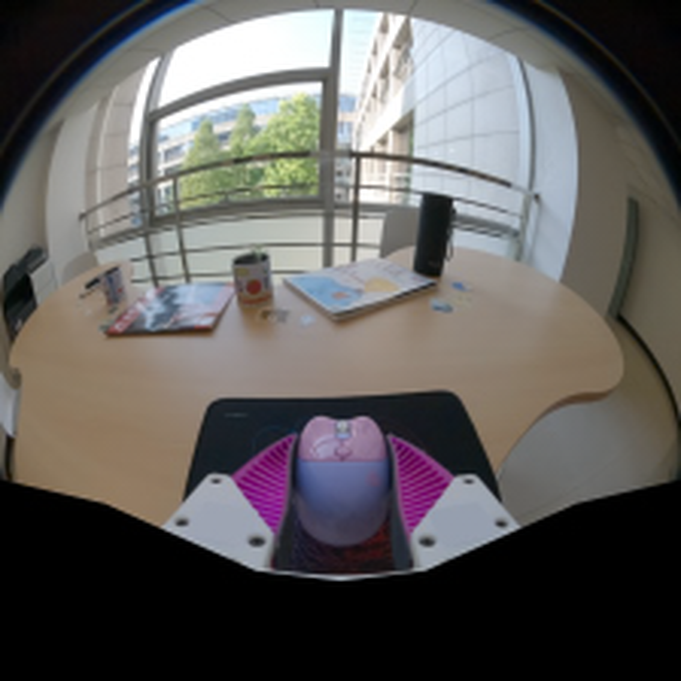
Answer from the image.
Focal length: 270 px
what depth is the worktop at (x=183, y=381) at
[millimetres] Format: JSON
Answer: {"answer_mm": 306}
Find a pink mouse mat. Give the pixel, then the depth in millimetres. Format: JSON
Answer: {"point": null, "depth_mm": null}
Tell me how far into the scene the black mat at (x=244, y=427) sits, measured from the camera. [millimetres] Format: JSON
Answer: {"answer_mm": 256}
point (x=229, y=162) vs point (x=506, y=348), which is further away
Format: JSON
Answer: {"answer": "point (x=229, y=162)"}
